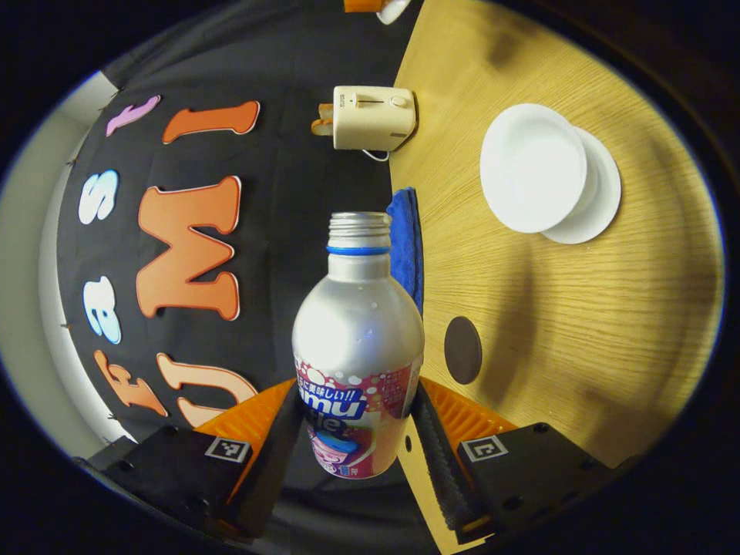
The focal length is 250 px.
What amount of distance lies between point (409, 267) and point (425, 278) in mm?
36

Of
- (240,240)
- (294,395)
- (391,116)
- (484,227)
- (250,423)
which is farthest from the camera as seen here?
(240,240)

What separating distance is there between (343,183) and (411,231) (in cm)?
22.1

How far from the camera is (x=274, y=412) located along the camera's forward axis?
0.092 m

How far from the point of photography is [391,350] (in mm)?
91

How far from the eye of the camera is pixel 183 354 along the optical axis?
1.363ft

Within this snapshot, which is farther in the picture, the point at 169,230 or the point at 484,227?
the point at 169,230

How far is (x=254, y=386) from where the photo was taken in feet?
1.455

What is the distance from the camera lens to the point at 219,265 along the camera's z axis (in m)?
0.434

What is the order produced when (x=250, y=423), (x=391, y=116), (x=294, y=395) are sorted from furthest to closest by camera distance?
(x=391, y=116)
(x=294, y=395)
(x=250, y=423)

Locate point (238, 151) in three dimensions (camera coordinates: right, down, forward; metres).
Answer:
(-0.296, -0.336, 0.442)

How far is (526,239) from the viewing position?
0.520 ft

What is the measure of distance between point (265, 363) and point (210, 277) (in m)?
0.234

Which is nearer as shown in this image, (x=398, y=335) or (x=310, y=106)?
(x=398, y=335)

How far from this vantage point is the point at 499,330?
19.4 cm

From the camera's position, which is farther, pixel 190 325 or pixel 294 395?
pixel 190 325

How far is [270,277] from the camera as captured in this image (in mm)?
456

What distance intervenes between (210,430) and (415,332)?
0.103 metres

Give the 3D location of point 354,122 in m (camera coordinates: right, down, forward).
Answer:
(-0.020, -0.287, 0.329)

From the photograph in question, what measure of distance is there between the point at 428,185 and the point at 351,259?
0.967 ft

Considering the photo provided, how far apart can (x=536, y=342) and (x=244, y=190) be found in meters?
0.556

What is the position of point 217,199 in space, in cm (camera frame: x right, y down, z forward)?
(-32.0, -19.3, 42.9)

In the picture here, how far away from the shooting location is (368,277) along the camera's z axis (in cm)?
9.8
